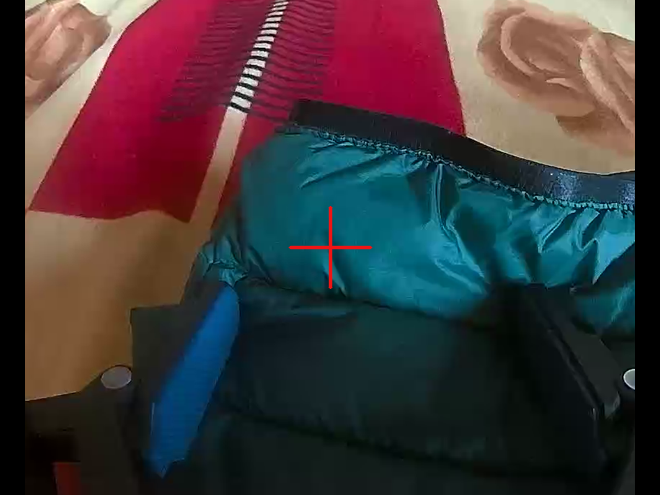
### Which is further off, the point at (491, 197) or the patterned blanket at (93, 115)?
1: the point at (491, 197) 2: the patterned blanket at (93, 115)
2: the patterned blanket at (93, 115)

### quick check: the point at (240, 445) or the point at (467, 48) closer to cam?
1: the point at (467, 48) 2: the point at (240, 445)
2: the point at (240, 445)

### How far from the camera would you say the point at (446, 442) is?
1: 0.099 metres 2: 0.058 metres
1: 0.099 metres

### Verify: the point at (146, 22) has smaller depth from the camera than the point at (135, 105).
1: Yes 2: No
2: No

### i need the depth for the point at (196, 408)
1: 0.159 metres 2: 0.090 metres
2: 0.090 metres

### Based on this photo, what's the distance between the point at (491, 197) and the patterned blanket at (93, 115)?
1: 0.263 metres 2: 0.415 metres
1: 0.263 metres

